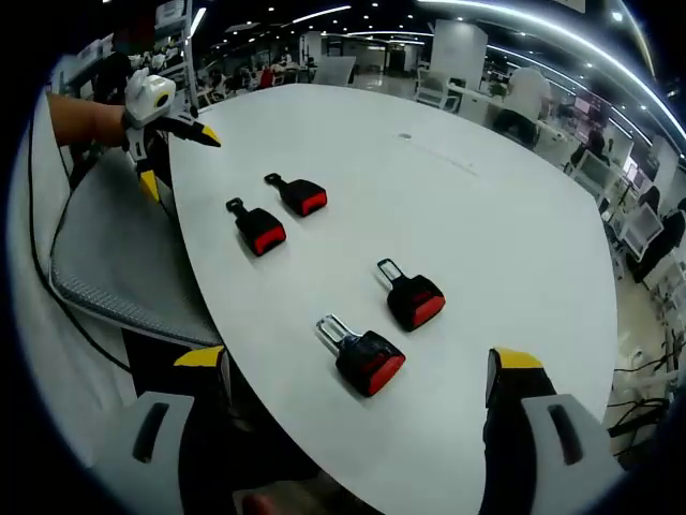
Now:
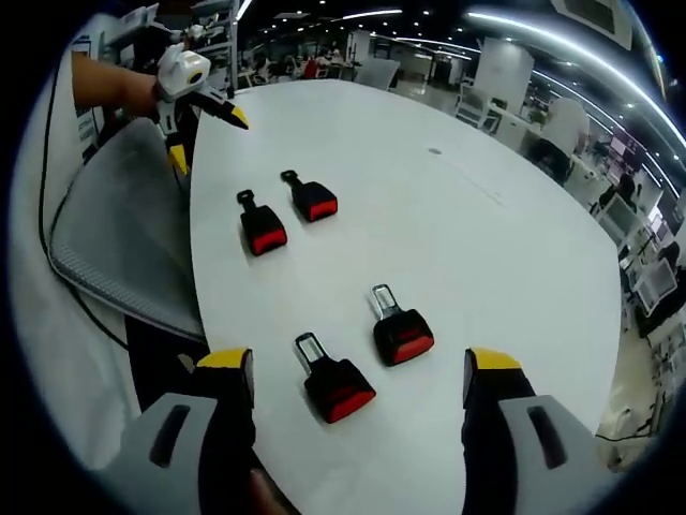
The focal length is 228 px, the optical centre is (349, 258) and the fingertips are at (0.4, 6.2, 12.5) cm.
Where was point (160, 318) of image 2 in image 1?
[180, 334]
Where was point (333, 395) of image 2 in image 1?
[366, 369]
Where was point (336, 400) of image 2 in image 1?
[370, 373]
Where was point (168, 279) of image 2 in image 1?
[176, 296]
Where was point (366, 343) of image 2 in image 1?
[382, 314]
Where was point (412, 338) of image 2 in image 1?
[425, 301]
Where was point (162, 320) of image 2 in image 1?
[183, 336]
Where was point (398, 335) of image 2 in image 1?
[412, 301]
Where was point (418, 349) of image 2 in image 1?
[432, 310]
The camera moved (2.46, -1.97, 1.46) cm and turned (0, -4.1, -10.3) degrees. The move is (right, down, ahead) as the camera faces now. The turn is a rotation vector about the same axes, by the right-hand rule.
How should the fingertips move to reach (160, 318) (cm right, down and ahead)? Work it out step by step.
Same point in image 1: (180, 334)
Lens distortion: too large to triangulate
Depth ≈ 17.0 cm
Right of the camera ≈ -19.7 cm
Down from the camera ≈ 6.2 cm
From the fingertips = (right, down, depth) - fingertips = (-19.7, 6.2, 17.0) - (0.4, 6.2, 12.5) = (-20.1, 0.0, 4.5) cm
Would closing now pinch that exact spot? no
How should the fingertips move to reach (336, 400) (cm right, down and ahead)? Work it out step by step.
Same point in image 1: (370, 373)
Lens distortion: too large to triangulate
Depth ≈ 16.5 cm
Right of the camera ≈ -1.1 cm
Down from the camera ≈ 12.0 cm
From the fingertips = (right, down, depth) - fingertips = (-1.1, 12.0, 16.5) - (0.4, 6.2, 12.5) = (-1.5, 5.8, 4.0) cm
Would closing now pinch that exact spot? no
